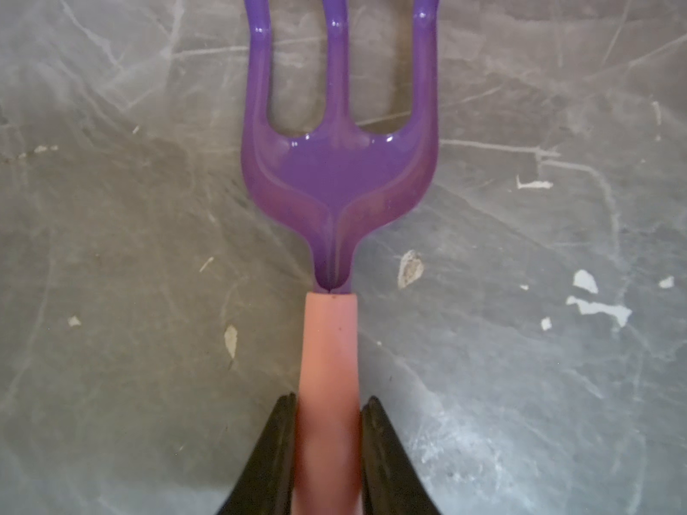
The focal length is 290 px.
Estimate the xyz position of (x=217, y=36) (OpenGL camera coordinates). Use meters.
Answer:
(-0.051, 0.083, -0.110)

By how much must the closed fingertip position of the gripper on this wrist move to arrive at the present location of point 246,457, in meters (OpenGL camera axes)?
(-0.029, -0.021, -0.009)

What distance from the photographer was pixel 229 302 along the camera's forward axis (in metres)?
0.11

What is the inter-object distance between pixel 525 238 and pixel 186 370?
13.6 cm

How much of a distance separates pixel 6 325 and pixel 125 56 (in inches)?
4.26

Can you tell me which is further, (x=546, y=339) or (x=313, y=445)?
(x=546, y=339)

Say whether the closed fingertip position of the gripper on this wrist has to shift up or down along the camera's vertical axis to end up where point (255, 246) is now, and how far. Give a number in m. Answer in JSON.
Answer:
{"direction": "up", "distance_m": 0.052}

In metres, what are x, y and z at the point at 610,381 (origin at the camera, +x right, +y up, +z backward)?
(0.098, -0.042, -0.115)

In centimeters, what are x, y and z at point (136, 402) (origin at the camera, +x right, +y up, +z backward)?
(-7.8, -5.1, -10.4)

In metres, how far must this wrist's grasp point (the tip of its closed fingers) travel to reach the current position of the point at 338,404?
0.02

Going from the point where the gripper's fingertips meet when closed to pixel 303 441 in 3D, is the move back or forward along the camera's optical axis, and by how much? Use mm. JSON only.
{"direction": "back", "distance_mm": 18}

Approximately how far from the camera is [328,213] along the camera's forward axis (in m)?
0.10

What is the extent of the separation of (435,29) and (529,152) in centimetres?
5.8

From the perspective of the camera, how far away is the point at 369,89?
0.368 ft

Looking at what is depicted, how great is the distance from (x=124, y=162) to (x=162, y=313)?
0.189ft

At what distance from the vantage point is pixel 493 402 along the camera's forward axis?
0.366 ft

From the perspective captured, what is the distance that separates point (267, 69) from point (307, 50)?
0.02m

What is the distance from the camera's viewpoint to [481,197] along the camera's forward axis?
114 millimetres

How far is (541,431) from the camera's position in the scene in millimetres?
112

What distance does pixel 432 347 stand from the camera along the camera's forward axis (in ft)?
0.36

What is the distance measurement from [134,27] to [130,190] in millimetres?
62

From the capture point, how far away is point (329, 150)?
0.11 metres

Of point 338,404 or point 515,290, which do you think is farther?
point 515,290

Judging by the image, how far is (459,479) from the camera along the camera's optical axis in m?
0.11

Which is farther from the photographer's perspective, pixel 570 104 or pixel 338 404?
pixel 570 104
